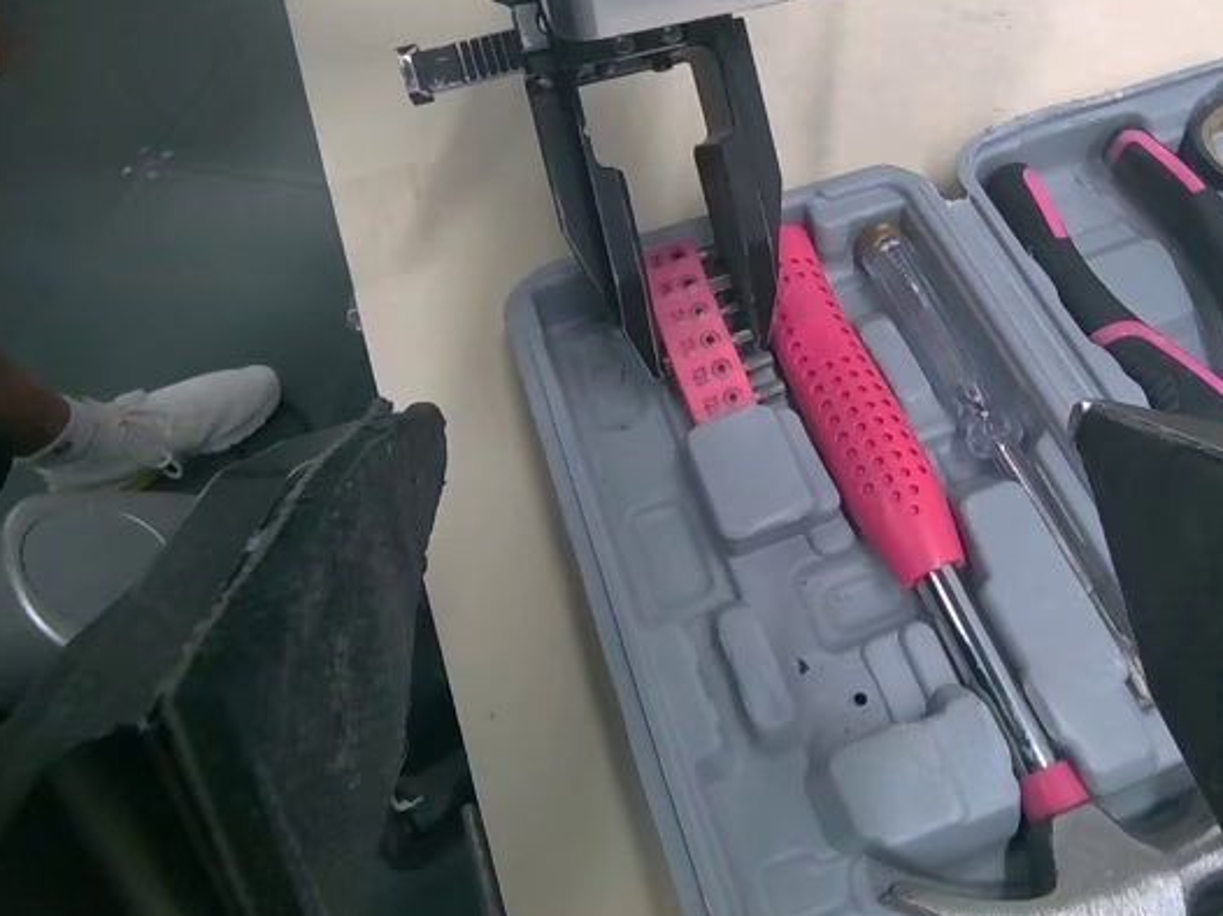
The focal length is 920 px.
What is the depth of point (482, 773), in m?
0.185
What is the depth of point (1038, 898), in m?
0.156
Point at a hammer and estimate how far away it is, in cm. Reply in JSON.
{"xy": [1117, 886], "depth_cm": 15.6}
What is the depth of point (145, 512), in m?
0.382
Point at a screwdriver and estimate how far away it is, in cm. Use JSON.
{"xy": [873, 454], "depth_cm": 20.4}
